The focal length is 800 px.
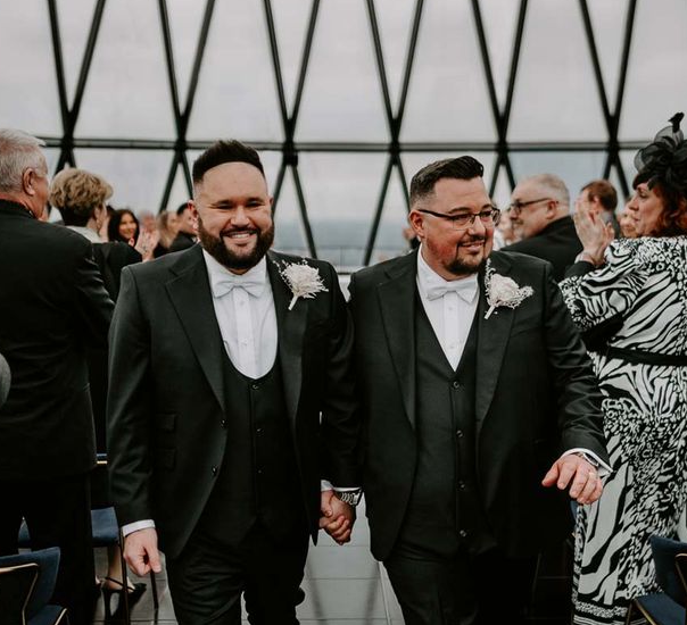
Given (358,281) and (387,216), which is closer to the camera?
(358,281)

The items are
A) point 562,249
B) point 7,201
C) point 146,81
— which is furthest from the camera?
point 146,81

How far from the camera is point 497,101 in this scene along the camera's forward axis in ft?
35.8

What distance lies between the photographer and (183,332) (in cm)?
222

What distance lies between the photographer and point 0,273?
270cm

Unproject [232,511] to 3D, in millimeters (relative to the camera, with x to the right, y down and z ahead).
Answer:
(-314, 565, 2246)

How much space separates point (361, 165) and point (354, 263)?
1407 mm

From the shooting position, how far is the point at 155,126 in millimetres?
10750

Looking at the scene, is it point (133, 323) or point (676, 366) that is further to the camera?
point (676, 366)

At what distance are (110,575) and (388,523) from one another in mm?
2367

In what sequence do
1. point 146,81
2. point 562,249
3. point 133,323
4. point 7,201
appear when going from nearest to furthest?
1. point 133,323
2. point 7,201
3. point 562,249
4. point 146,81

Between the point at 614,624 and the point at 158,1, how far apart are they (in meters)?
9.68

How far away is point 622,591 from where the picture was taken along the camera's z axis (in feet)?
9.82

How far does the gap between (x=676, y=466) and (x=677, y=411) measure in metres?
0.23

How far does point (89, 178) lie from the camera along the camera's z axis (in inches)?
150

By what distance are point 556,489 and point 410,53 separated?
9337 mm

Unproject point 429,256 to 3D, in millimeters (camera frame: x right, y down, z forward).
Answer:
(251, -164, 2335)

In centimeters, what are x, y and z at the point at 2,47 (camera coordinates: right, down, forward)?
(-429, -334, 1017)

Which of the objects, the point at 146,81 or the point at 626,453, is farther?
the point at 146,81

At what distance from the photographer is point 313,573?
4.34m

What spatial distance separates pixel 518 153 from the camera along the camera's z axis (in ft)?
35.9

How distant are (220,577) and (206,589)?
0.05m

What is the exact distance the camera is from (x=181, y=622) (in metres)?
2.25
